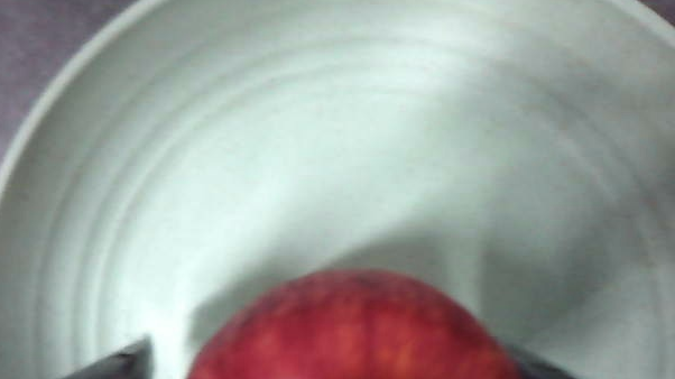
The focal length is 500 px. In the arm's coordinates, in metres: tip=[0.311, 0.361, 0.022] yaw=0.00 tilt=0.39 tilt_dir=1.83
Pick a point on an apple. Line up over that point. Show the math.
Apple: at (354, 378)
Spot straight below the gripper: (324, 351)
Gap right in the picture ≈ 0.010 m
Gap up in the picture ≈ 0.008 m (measured parallel to the ground, though from here the point appears below the landing spot)
Picture right, in the arm's axes = (cos(yaw), sin(yaw)) = (cos(0.00), sin(0.00)) = (1.000, 0.000)
Picture up, in the arm's axes = (-sin(yaw), cos(yaw)) = (0.000, 1.000)
Move = gap right · picture right + gap up · picture up = 0.010 · (1.000, 0.000) + 0.008 · (0.000, 1.000) = (0.010, 0.008) m
New position = tip + move = (0.311, 0.361) + (0.010, 0.008) = (0.321, 0.369) m
Distance to move = √(0.010² + 0.008²) = 0.013 m
Lined up to begin with (within 0.02 m)? 0.013 < 0.02, so yes
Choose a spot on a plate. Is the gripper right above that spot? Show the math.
Plate: at (471, 138)
Spot straight below the gripper: (324, 351)
Gap right in the picture ≈ 0.036 m
Gap up in the picture ≈ 0.055 m
Picture right, in the arm's axes = (cos(yaw), sin(yaw)) = (cos(0.00), sin(0.00)) = (1.000, 0.000)
Picture up, in the arm's axes = (-sin(yaw), cos(yaw)) = (0.000, 1.000)
Move = gap right · picture right + gap up · picture up = 0.036 · (1.000, 0.000) + 0.055 · (0.000, 1.000) = (0.036, 0.055) m
New position = tip + move = (0.311, 0.361) + (0.036, 0.055) = (0.347, 0.416) m
Distance to move = √(0.036² + 0.055²) = 0.066 m
Lined up (within 0.02 m)? 0.066 ≥ 0.02, so no
